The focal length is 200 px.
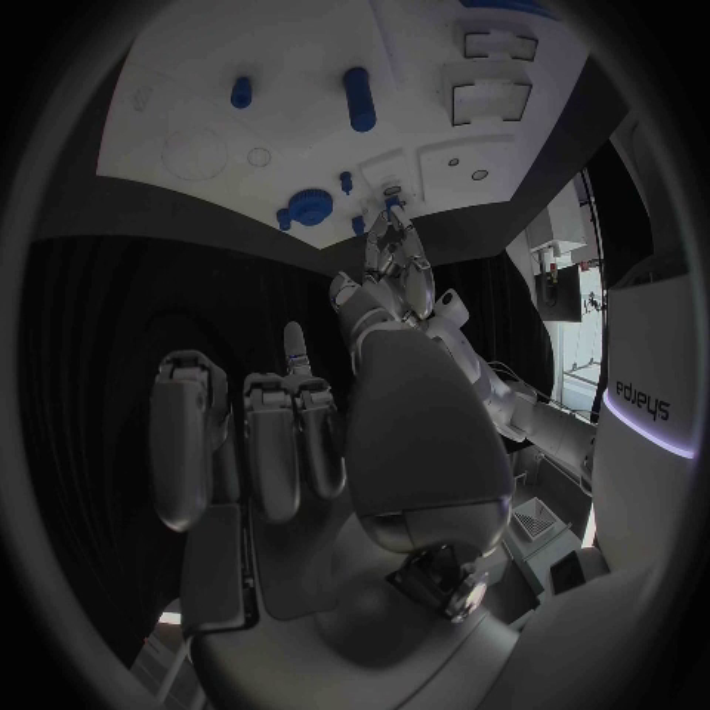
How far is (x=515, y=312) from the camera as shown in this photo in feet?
3.642

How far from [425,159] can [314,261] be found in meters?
0.364

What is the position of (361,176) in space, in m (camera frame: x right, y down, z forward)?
(0.013, -0.173, 0.205)

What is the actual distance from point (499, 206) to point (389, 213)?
22.5cm

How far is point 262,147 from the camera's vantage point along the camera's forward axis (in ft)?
0.439

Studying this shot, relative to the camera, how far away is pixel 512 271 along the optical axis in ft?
3.612

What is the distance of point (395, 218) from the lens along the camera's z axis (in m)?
0.243

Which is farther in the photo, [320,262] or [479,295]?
[479,295]

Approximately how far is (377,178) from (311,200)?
85 mm

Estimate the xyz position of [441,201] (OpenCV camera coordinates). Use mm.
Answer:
(145, -195, 262)

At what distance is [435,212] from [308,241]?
0.800ft

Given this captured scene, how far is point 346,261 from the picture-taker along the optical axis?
1.756ft

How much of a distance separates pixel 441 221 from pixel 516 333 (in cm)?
126.5

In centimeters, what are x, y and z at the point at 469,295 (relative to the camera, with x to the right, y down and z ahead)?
(80.5, -31.9, 118.1)

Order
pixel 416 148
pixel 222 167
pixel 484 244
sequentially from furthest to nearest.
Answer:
pixel 484 244
pixel 416 148
pixel 222 167

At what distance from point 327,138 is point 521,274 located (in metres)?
1.608

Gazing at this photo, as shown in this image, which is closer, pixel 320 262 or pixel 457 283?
pixel 320 262

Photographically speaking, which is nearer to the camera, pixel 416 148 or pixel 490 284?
pixel 416 148

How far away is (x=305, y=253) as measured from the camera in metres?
0.426

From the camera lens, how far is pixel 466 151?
15.0 cm

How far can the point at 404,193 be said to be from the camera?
0.773 feet

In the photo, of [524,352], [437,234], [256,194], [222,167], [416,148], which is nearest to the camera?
[222,167]

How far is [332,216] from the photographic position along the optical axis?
0.289m
